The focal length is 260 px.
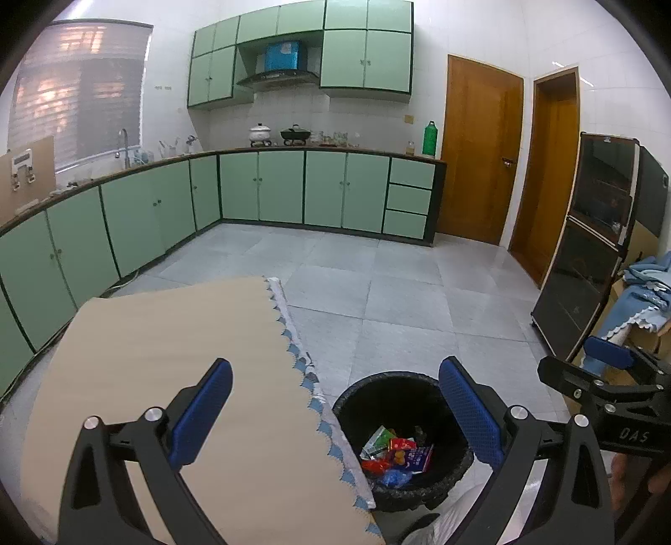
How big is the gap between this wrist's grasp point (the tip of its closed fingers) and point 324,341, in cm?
99.9

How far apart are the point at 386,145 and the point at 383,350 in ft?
6.60

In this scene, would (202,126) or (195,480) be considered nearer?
(195,480)

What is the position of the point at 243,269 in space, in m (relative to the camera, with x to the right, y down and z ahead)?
(-0.604, -0.103, 1.613)

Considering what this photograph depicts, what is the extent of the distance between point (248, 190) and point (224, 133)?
0.99 meters

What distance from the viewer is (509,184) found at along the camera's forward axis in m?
2.08

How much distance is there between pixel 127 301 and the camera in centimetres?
44.6

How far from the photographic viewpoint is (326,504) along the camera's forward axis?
0.19m

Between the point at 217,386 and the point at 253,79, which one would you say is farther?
the point at 253,79

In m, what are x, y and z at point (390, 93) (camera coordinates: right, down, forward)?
(0.459, -1.596, 1.666)

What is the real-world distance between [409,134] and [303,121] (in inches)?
42.30

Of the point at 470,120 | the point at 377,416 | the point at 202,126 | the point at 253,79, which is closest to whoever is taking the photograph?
the point at 377,416

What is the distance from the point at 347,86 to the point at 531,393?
239.7 centimetres

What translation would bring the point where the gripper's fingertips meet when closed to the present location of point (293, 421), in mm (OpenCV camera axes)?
(-50, 131, 146)

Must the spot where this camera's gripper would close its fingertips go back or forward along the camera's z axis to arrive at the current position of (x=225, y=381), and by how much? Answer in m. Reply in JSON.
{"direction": "back", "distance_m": 0.031}

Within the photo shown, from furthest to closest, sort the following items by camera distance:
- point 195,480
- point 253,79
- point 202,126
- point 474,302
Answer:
point 202,126, point 253,79, point 474,302, point 195,480

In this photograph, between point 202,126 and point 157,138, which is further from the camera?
point 202,126

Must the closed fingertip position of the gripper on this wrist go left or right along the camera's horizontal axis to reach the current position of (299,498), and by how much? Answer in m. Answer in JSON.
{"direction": "left", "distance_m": 0.037}

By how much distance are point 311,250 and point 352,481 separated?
5.848 feet

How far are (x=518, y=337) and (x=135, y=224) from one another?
98.53 inches

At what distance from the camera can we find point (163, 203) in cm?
156.4

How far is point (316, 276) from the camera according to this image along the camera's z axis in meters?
1.58

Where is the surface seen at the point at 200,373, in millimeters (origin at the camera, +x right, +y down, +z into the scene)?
(-200, 132, 327)

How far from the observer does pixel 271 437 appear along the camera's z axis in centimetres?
25.8

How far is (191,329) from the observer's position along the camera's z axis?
40.4 centimetres

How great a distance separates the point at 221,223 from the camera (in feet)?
7.88

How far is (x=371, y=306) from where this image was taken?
4.387ft
